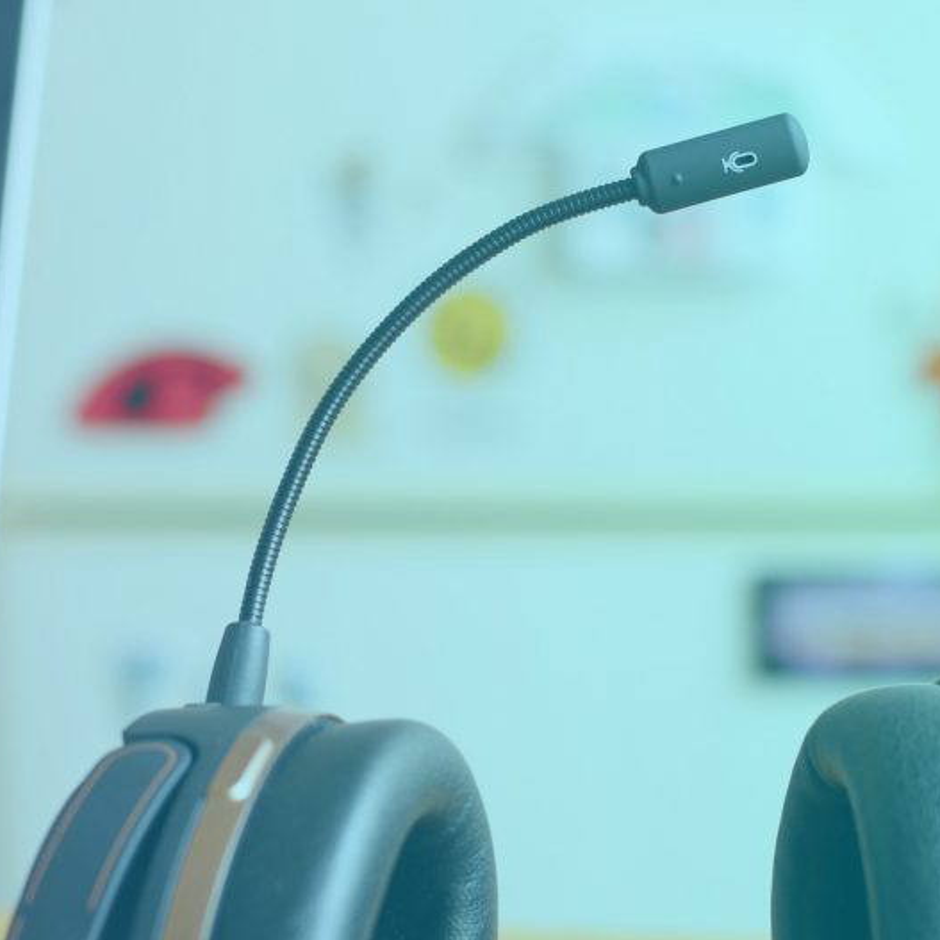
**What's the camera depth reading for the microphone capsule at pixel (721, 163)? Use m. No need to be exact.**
0.36 metres.

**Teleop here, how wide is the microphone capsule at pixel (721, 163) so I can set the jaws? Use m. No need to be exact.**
0.01 metres.

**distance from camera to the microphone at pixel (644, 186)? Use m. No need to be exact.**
0.36 metres.

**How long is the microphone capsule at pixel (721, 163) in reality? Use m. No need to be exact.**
0.03 metres.

